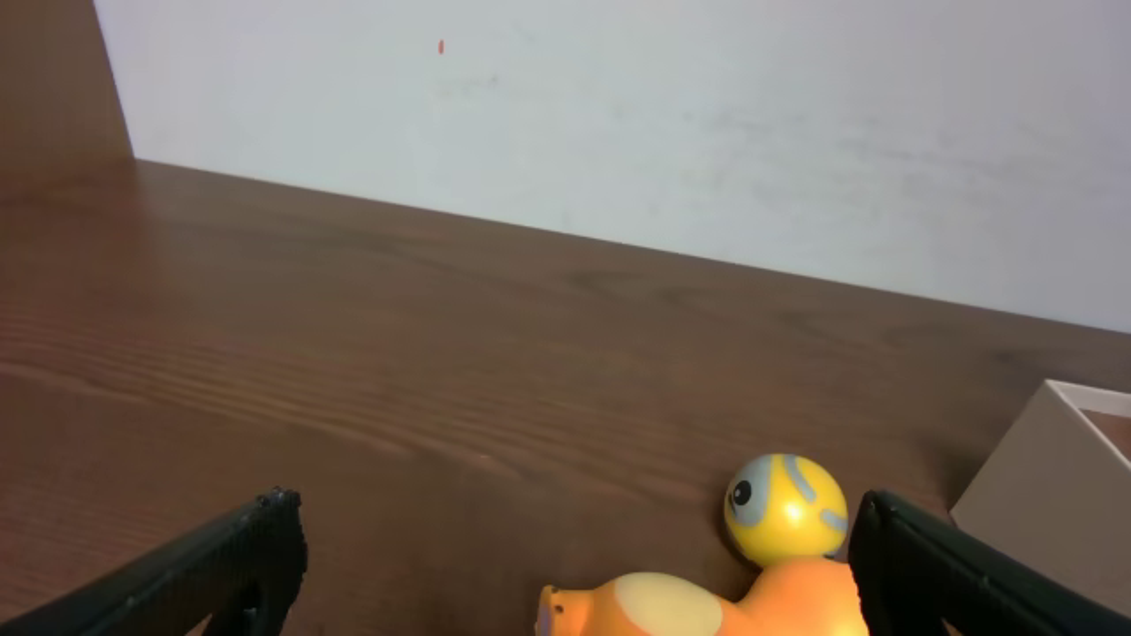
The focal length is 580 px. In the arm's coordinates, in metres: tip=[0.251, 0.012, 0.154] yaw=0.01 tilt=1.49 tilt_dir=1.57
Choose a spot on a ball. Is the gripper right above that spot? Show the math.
Ball: pixel (785, 506)
Going straight down, the gripper lands: below the image
Error right in the image ≈ 0.118 m
Error up in the image ≈ 0.118 m
Image right, in the arm's axes = (cos(yaw), sin(yaw)) = (cos(0.01), sin(0.01)) = (1.000, 0.010)
Image up, in the arm's axes = (-sin(yaw), cos(yaw)) = (-0.010, 1.000)
Move = error right × image right + error up × image up = 0.118 × (1.000, 0.010) + 0.118 × (-0.010, 1.000) = (0.117, 0.119) m
Goal = tip + move = (0.251, 0.012) + (0.117, 0.119) = (0.368, 0.131) m
Distance to move = √(0.117² + 0.119²) = 0.167 m
Lined up (within 0.02 m)? 0.167 ≥ 0.02, so no
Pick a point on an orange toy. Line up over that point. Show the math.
Orange toy: pixel (776, 599)
Going straight down, the gripper lands: below the image
Error right in the image ≈ 0.098 m
Error up in the image ≈ 0.068 m
Image right, in the arm's axes = (cos(yaw), sin(yaw)) = (cos(0.01), sin(0.01)) = (1.000, 0.010)
Image up, in the arm's axes = (-sin(yaw), cos(yaw)) = (-0.010, 1.000)
Move = error right × image right + error up × image up = 0.098 × (1.000, 0.010) + 0.068 × (-0.010, 1.000) = (0.097, 0.069) m
Goal = tip + move = (0.251, 0.012) + (0.097, 0.069) = (0.348, 0.081) m
Distance to move = √(0.097² + 0.069²) = 0.119 m
Lined up to begin with (within 0.02 m)? 0.119 ≥ 0.02, so no
